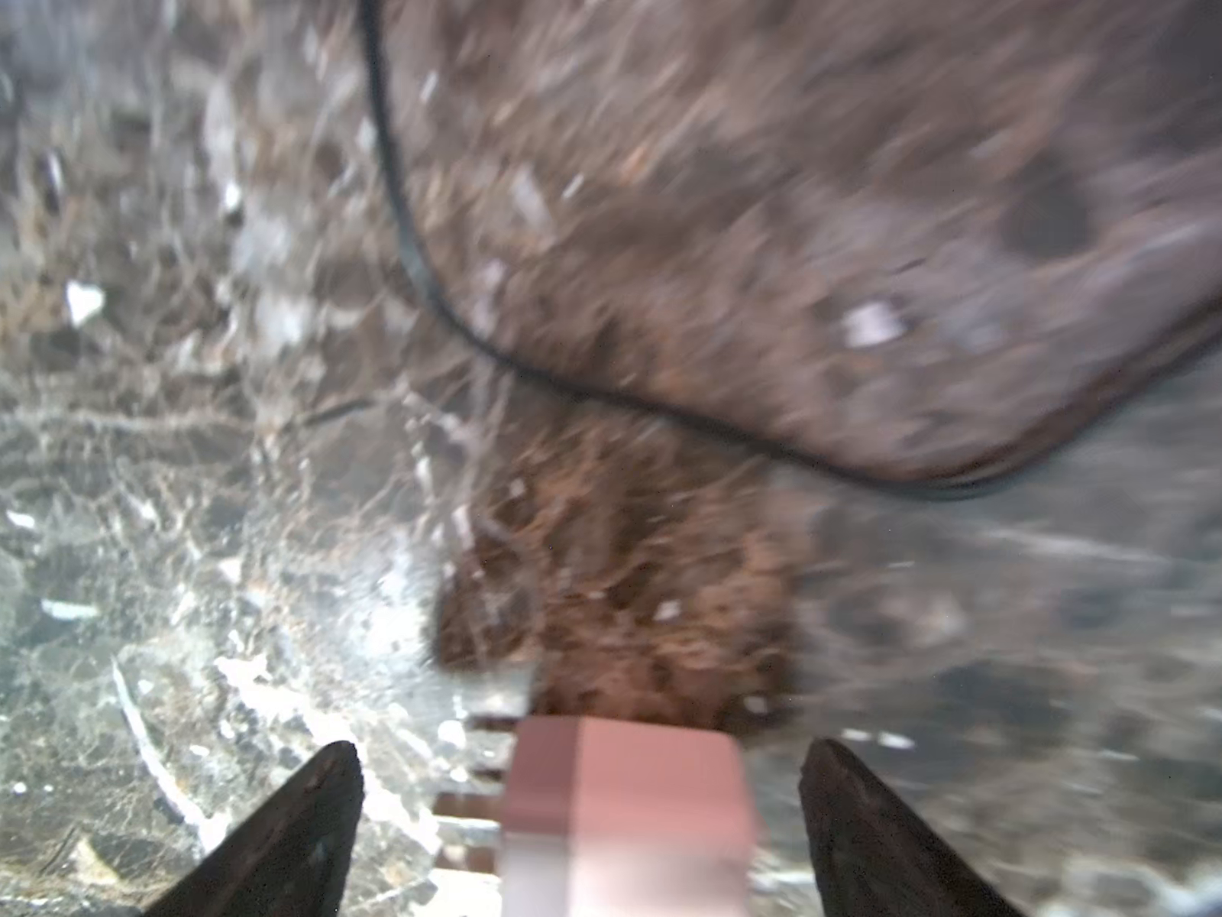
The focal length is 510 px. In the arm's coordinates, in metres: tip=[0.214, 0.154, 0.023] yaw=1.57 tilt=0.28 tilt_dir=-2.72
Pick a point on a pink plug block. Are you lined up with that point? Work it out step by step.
Pink plug block: pixel (628, 811)
Where the gripper would land: (580, 764)
Error right in the picture ≈ 0.009 m
Error up in the picture ≈ -0.003 m
Picture right, in the arm's axes = (cos(yaw), sin(yaw)) = (cos(1.57), sin(1.57)) = (0.001, 1.000)
Picture up, in the arm's axes = (-sin(yaw), cos(yaw)) = (-1.000, 0.001)
Move = error right * picture right + error up * picture up = 0.009 * (0.001, 1.000) + (-0.003) * (-1.000, 0.001) = (0.003, 0.009) m
Goal = tip + move = (0.214, 0.154) + (0.003, 0.009) = (0.217, 0.163) m
Length of the move = sqrt(0.003^2 + 0.009^2) = 0.009 m
Lined up (within 0.02 m)? 0.009 < 0.02, so yes
